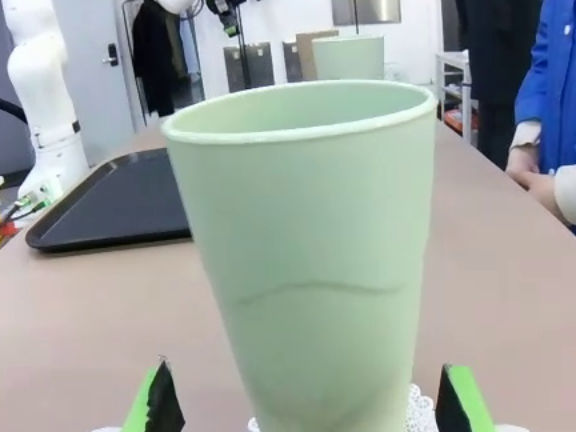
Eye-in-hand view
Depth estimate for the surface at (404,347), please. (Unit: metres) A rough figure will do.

0.16 metres.

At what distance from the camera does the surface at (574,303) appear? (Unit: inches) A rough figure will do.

Around 11 inches.

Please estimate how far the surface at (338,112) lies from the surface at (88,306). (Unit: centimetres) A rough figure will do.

Around 27 centimetres, point to point.

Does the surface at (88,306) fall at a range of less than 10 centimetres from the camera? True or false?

false

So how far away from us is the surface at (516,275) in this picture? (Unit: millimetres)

Depth: 326 millimetres.

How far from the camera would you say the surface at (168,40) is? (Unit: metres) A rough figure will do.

Estimated at 3.59 metres.

